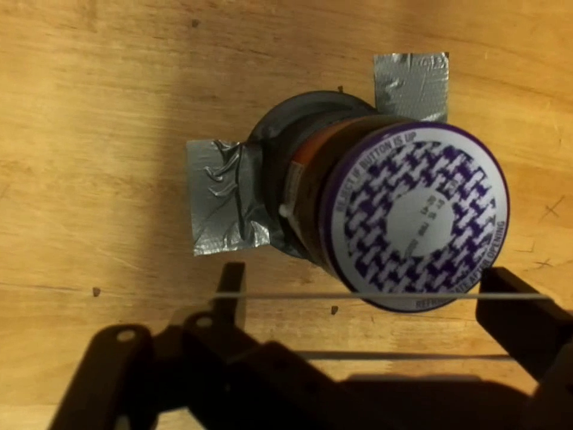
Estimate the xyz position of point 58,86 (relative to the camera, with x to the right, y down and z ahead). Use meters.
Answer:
(-0.128, -0.072, 0.244)

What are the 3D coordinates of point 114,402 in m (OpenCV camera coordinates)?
(-0.033, 0.037, 0.085)

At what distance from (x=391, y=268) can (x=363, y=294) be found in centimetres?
1.3

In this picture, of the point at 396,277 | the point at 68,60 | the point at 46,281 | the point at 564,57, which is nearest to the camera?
the point at 396,277

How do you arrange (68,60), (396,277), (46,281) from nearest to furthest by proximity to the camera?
(396,277) → (68,60) → (46,281)

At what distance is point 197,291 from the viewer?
28.2cm

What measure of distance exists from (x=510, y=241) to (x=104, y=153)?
27.5 cm

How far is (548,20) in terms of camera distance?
28.2 cm

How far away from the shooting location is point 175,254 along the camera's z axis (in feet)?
0.90

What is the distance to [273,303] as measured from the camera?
29.2 cm

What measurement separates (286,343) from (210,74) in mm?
182

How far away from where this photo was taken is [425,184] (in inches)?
5.70

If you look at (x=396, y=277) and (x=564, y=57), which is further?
(x=564, y=57)

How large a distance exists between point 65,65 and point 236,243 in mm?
141

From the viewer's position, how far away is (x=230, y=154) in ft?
0.87

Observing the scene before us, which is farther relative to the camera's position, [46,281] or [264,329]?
[264,329]

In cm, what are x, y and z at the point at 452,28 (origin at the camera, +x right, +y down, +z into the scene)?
(10.3, -11.5, 27.3)

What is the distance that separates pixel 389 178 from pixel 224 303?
6.5 centimetres

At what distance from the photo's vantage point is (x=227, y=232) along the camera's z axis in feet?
0.91

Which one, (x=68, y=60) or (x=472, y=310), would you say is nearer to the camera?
(x=68, y=60)

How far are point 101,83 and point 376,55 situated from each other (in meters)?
0.16

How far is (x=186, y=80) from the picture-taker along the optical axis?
254mm

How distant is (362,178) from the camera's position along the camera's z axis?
0.14m
